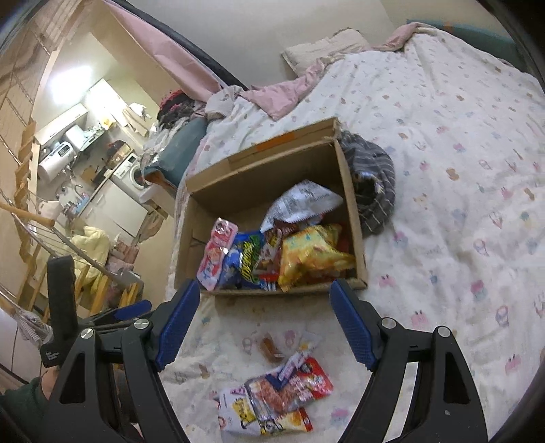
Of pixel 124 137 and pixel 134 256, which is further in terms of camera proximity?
pixel 124 137

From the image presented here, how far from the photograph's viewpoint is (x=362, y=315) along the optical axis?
7.9 centimetres

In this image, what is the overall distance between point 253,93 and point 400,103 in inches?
26.88

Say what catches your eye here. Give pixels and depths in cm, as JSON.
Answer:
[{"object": "small brown wrapped sweet", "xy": [271, 346], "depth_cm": 26.1}]

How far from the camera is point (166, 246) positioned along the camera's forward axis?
5.848 feet

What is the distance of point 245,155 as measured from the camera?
49.5 cm

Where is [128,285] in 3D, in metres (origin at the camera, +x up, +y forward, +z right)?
(-0.466, 1.382, -1.082)

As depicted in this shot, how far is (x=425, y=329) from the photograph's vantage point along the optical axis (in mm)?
162

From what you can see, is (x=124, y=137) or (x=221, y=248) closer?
(x=221, y=248)

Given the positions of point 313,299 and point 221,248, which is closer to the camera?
point 313,299

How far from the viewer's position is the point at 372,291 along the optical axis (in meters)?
0.235

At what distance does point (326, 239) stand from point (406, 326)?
0.147 meters

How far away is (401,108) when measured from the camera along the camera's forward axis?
0.377m

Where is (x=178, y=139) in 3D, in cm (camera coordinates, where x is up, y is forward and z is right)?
(33.1, 69.8, -32.3)

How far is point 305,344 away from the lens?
0.237m

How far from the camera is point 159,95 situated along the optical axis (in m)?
1.303

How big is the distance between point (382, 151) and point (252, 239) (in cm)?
27.9

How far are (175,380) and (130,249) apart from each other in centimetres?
224.0
